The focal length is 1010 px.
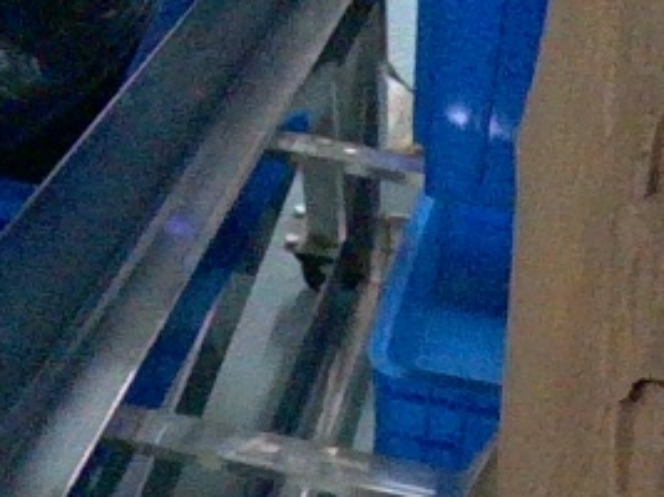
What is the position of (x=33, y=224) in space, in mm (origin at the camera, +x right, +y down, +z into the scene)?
(-113, -7, 426)

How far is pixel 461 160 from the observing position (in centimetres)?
50.3

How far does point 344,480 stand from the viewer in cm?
45.7

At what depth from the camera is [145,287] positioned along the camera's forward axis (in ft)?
1.619

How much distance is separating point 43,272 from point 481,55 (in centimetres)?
20.4

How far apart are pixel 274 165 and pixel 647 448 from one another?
1.877ft

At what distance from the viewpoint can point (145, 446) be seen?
43.6 cm

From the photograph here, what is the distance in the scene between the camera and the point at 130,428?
437 mm

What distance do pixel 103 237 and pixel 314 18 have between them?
0.265 m

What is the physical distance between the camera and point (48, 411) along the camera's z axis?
0.429m

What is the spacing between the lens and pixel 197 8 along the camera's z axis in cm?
56.3

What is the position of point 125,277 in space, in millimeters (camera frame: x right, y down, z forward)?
(-93, 15, 497)

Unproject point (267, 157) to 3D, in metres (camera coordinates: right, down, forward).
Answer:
(-0.034, -0.050, 0.609)

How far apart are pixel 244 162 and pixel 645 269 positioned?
0.504 m

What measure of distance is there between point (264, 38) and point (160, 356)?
260mm

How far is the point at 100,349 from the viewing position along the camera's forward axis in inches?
18.12

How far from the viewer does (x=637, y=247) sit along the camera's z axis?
0.265ft
